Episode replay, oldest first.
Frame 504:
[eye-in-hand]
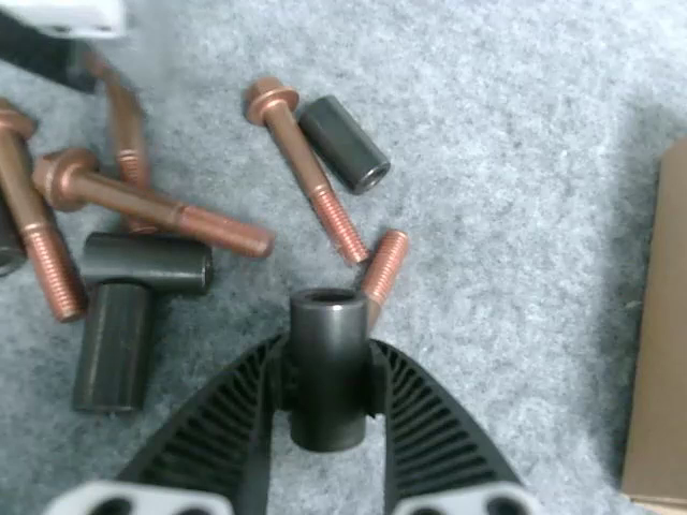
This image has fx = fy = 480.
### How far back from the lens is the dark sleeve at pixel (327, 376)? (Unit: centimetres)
Roughly 11.2 cm.

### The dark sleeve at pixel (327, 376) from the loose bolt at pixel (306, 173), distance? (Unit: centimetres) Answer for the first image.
Roughly 7.9 cm.

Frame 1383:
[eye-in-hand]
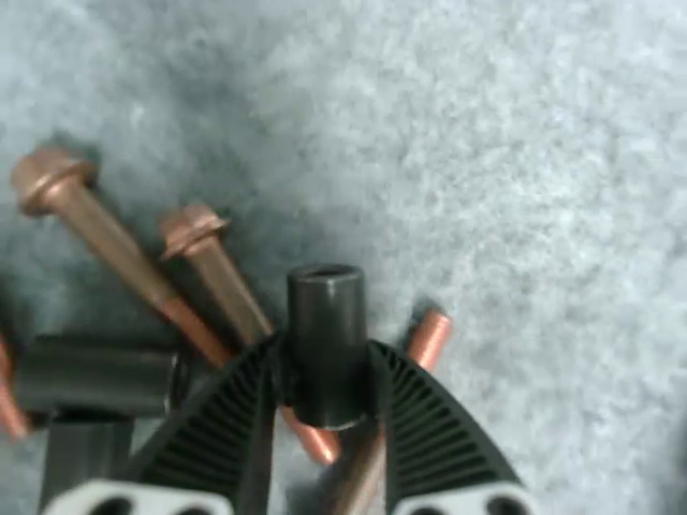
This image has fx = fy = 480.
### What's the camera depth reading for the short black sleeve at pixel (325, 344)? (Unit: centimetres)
Roughly 10.8 cm.

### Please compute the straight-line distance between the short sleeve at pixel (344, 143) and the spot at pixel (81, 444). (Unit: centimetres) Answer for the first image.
Roughly 11.9 cm.

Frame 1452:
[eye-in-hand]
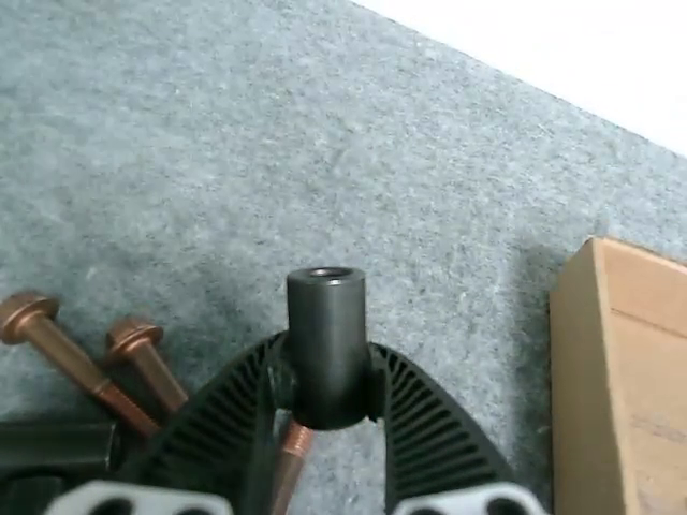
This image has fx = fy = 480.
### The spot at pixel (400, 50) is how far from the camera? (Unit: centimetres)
Roughly 36.9 cm.

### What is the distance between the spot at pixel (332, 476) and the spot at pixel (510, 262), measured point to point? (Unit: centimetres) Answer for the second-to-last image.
Roughly 7.7 cm.

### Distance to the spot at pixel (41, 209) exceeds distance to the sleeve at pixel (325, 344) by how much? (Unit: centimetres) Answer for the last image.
Roughly 9.0 cm.

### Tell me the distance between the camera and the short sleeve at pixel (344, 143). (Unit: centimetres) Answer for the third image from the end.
Roughly 16.6 cm.

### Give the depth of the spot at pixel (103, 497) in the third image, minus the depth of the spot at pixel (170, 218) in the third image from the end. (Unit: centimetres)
-8.2 cm.

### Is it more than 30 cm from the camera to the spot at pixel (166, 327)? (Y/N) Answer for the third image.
N.

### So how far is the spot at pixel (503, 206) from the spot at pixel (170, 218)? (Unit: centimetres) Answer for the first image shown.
Roughly 12.1 cm.

